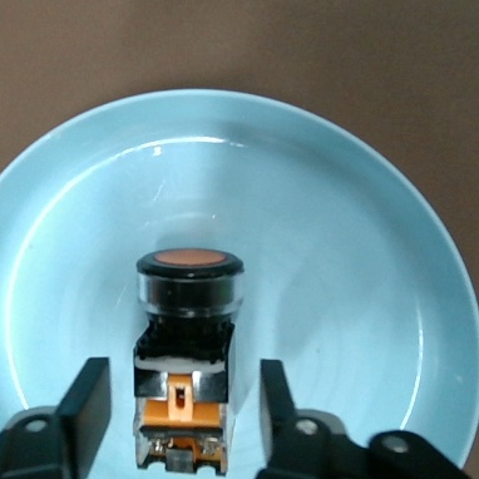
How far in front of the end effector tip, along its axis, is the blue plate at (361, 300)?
0.7 cm

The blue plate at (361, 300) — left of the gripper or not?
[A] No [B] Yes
A

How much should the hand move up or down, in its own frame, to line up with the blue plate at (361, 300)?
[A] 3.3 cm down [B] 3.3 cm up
B

